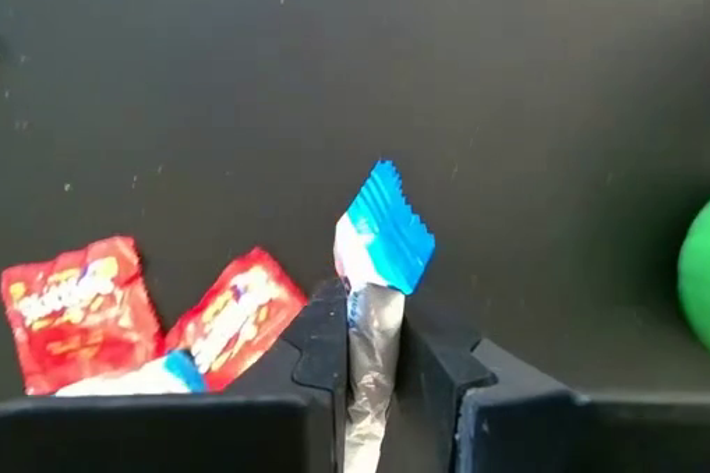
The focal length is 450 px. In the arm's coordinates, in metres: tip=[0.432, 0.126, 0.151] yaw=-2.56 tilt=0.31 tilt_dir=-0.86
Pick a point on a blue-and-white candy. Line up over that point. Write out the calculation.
Blue-and-white candy: pixel (382, 244)
Where the gripper would land: (362, 239)
Gap right in the image ≈ 0.000 m
Gap up in the image ≈ 0.016 m
Image right, in the arm's axes = (cos(yaw), sin(yaw)) = (cos(-2.56), sin(-2.56)) = (-0.836, -0.549)
Image up, in the arm's axes = (-sin(yaw), cos(yaw)) = (0.549, -0.836)
Move = gap right × image right + gap up × image up = 0.000 × (-0.836, -0.549) + 0.016 × (0.549, -0.836) = (0.009, -0.013) m
Goal = tip + move = (0.432, 0.126) + (0.009, -0.013) = (0.441, 0.113) m
Distance to move = √(0.009² + (-0.013)²) = 0.016 m
Lined up before the move (within 0.02 m)? 0.016 < 0.02, so yes
